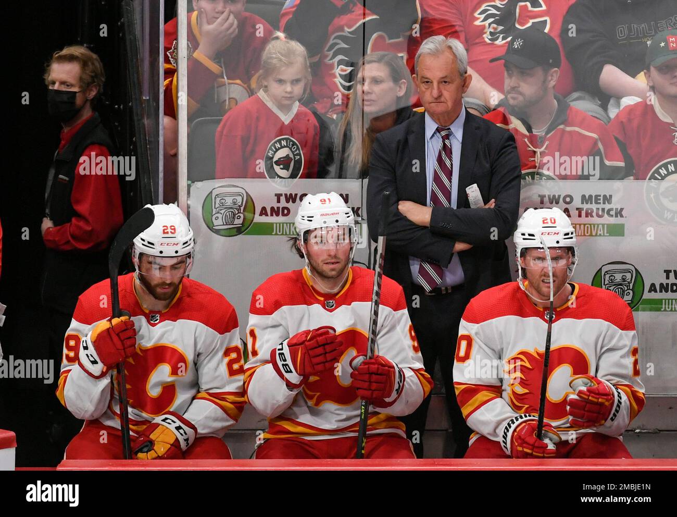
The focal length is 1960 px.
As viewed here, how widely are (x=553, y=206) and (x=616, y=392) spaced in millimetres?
2153

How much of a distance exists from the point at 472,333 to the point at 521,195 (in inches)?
71.8

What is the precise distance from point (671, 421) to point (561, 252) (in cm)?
185

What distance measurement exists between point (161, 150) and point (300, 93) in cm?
66

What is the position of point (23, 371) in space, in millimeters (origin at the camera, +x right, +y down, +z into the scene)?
(-1411, 505, 8773)

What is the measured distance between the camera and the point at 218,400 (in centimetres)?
666

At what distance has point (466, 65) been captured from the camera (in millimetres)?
8133

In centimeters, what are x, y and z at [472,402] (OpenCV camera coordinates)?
(46, 49, 668)

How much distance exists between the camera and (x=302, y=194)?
8.54 meters

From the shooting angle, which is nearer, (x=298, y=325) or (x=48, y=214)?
(x=298, y=325)

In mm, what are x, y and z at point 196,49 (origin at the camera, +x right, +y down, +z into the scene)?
(-618, -905, 8500)

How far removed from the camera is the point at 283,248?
855 cm

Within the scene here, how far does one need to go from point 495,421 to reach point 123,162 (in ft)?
8.94

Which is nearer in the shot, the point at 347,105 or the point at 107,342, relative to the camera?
the point at 107,342

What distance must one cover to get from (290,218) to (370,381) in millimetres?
2316

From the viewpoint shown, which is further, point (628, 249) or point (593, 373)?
point (628, 249)

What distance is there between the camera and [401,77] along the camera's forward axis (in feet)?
28.1

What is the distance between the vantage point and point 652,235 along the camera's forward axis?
8.60m

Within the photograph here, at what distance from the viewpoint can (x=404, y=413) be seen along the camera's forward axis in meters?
6.71

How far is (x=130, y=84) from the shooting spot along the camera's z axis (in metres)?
8.71

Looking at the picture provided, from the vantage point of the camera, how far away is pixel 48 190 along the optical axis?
28.2 ft
